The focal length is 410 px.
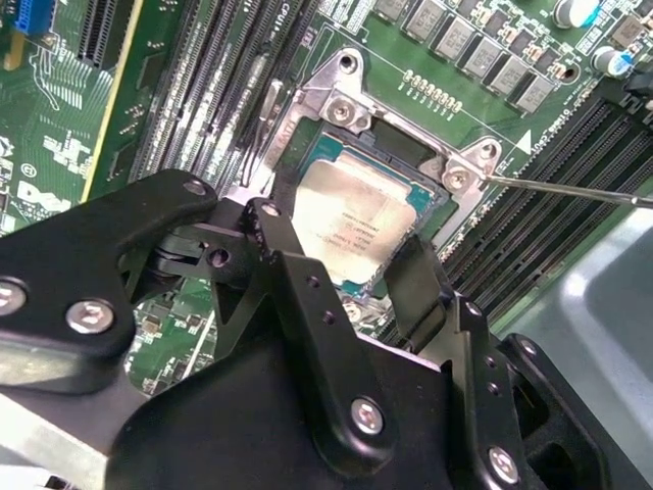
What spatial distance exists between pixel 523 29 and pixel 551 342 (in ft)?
0.382

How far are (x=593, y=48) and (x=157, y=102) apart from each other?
13.8 centimetres

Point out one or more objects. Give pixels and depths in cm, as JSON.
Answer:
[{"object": "cpu", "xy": [351, 228], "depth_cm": 14.8}]

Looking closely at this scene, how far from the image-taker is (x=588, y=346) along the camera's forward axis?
0.484 ft

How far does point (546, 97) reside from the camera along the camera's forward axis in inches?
5.15

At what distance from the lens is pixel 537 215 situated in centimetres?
15.2

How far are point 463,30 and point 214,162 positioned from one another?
9.0cm

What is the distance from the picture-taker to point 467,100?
0.132 meters

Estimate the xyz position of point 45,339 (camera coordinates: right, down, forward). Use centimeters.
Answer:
(-3.8, 1.3, 5.4)

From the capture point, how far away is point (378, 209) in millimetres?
144

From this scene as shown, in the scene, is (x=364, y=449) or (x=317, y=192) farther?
(x=317, y=192)

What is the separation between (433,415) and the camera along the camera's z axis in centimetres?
7.9

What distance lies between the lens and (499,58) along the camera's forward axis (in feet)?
0.393

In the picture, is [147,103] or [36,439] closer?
[36,439]

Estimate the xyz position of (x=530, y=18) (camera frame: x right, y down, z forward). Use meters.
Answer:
(0.061, -0.067, 0.119)

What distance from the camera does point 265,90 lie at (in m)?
0.130

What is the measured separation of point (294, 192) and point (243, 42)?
0.163ft

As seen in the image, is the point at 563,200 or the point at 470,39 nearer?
the point at 470,39
